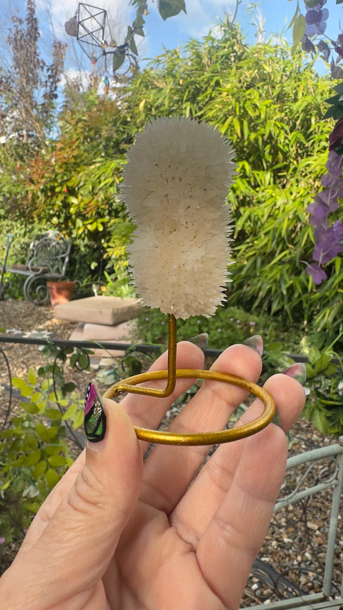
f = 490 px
Query: Taking 0.08 meters as the threshold, is the point at 165,207 beyond it from the camera? Yes or no?
Result: Yes
Query: What distance is the point at 213,174 from the camera at? Roughly is fine.
Result: 0.14 meters
Query: depth from camera for the point at 106,430
Roughly is fine.
Result: 0.15 meters
Query: depth of the gold wire stand at pixel 170,389
Roughly is fine.
Result: 0.17 meters
Query: For this image, determine the depth of the point at 185,480. Roughly is fine.
Result: 0.22 meters
Query: Distance from the gold wire stand at pixel 170,389 to the point at 213,174? Roughly is fine.
Result: 0.07 meters
Query: If you stretched a string from the point at 106,430 straight to the point at 165,207, how long would it be? Roughly is fine.
Result: 0.07 meters
